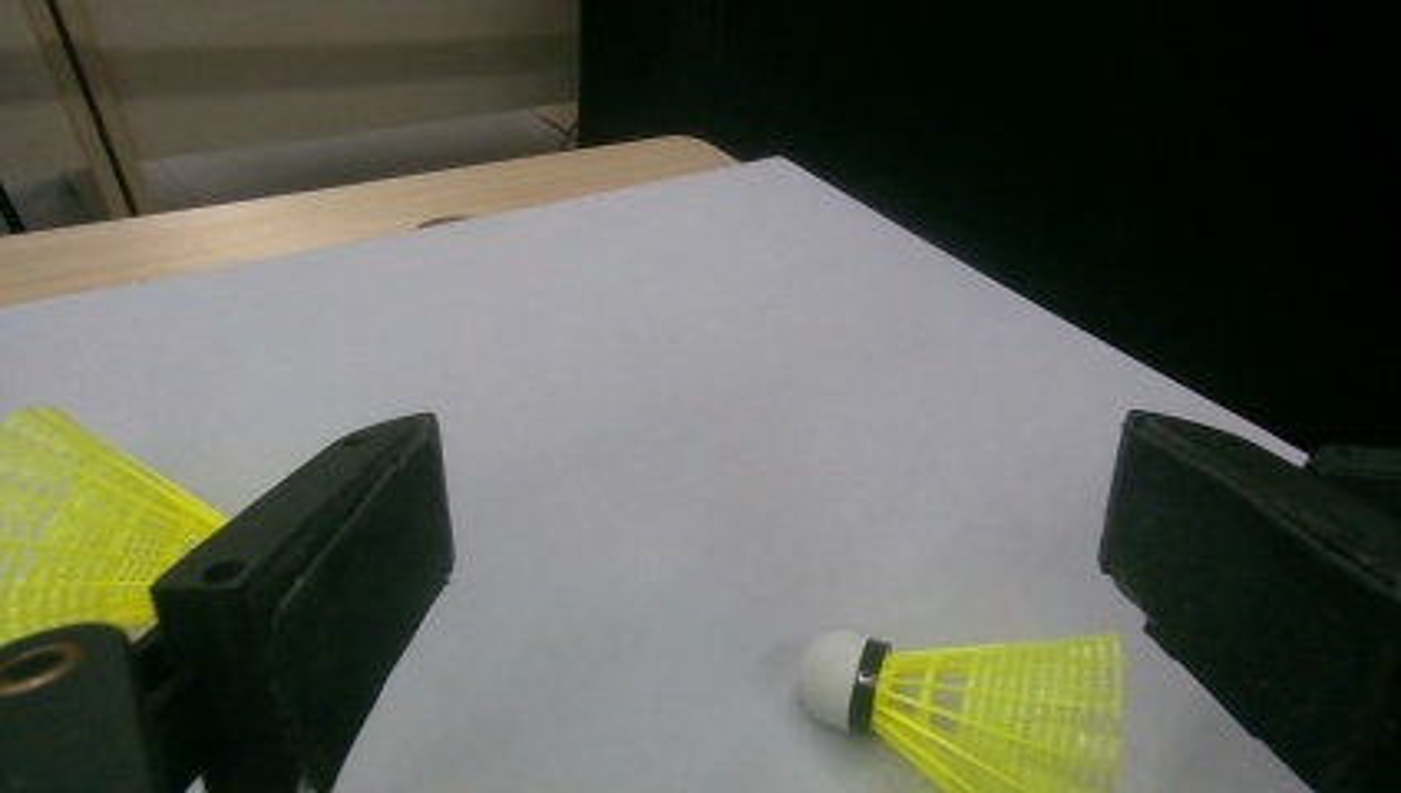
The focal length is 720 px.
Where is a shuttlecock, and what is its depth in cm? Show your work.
Pixel: (973, 702)
Opposite edges: (810, 711), (1117, 714)
Apparent span = √((1117 − 810)² + (714 − 711)²) = 307 px
Real span ≈ 7.8 cm
Distance from the camera = focal length × real span ÷ apparent span = 720 × 7.8 ÷ 307 = 18.3 cm
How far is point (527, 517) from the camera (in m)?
0.252
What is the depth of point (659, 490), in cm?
27.0
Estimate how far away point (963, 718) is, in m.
0.180
